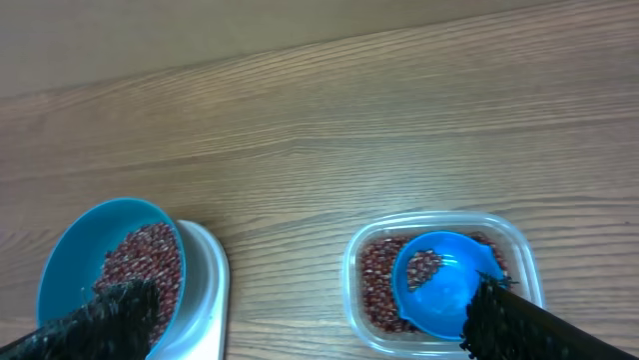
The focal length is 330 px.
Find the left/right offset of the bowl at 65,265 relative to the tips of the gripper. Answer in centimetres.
left by 27.3 centimetres
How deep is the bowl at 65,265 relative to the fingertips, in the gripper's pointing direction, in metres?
about 0.202 metres
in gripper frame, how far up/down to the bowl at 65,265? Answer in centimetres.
down by 15.8 centimetres
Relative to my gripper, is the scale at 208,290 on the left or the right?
left
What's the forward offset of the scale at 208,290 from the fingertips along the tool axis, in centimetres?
about 19.6 centimetres
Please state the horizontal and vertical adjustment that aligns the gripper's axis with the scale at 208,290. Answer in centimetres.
left by 12.0 centimetres / down by 18.5 centimetres
